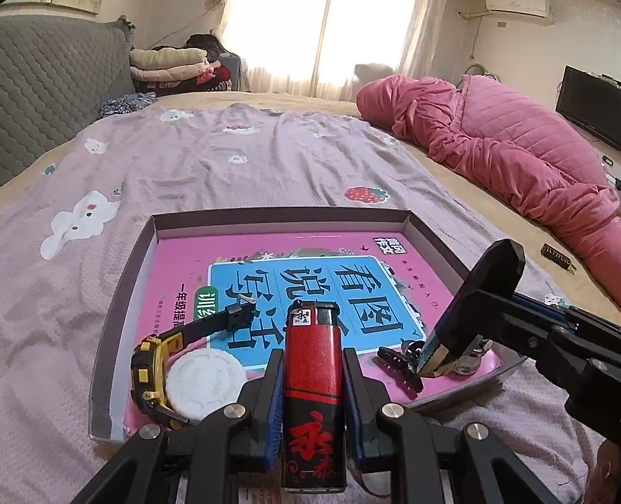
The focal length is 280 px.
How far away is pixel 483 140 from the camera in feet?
2.218

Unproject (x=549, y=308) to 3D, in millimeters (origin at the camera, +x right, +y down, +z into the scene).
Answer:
(121, 24, 102)

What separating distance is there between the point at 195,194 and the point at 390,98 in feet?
2.796

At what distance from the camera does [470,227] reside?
0.413 metres

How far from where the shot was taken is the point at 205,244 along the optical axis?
272 millimetres

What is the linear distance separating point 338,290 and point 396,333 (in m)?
0.063

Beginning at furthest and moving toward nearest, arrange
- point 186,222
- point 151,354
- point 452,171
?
point 452,171 > point 186,222 > point 151,354

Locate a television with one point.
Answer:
[597, 108]

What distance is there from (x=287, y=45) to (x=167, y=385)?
113.26 inches

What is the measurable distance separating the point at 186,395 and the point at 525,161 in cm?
85.1

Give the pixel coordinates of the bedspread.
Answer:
[235, 156]

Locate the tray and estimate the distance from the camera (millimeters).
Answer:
(134, 262), 206 millimeters

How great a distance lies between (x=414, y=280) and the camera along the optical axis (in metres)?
0.269

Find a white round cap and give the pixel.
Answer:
(205,383)

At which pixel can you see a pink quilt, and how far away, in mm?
(510, 156), 593 mm

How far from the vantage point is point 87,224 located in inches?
10.89

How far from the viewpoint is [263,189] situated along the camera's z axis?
39.3cm

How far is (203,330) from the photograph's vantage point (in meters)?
0.169

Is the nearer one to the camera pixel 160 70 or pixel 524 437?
pixel 524 437

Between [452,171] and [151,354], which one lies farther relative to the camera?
[452,171]

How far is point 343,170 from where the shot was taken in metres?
0.505

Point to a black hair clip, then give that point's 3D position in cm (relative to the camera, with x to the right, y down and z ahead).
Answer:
(398,365), at (6.1, 7.7, 17.6)

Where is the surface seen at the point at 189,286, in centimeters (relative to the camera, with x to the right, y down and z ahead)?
(-10.3, 2.7, 22.2)
